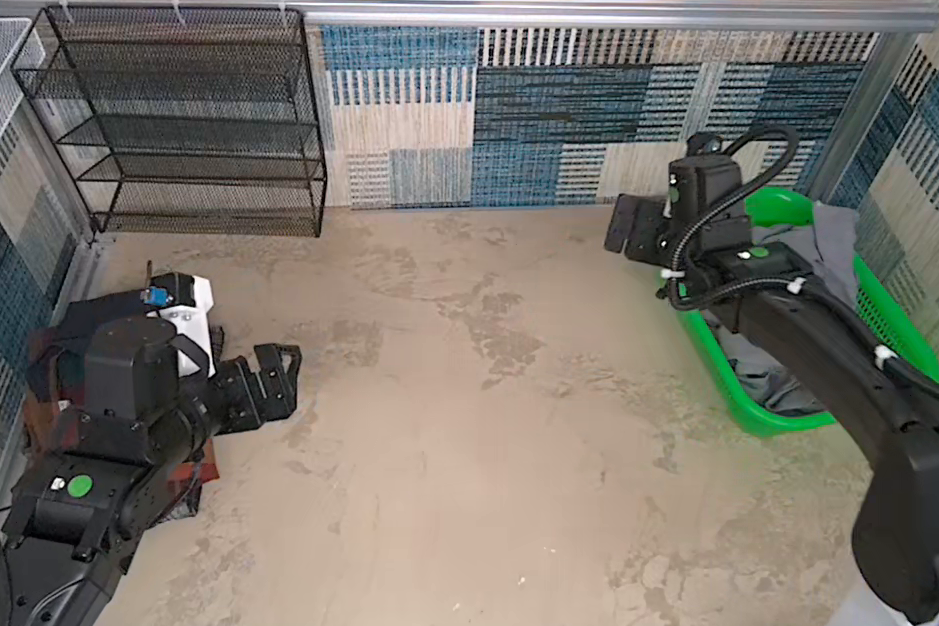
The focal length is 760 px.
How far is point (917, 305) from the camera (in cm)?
102.7
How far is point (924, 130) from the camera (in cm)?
100.0
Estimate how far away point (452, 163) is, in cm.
120.9
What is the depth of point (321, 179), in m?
1.162
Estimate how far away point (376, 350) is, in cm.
107.0
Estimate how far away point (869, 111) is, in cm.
109.8
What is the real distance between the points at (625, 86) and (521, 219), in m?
0.276
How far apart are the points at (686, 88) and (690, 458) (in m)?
0.534
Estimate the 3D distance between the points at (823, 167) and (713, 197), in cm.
64.0
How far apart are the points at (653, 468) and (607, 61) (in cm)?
56.4
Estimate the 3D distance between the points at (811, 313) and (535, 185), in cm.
70.1
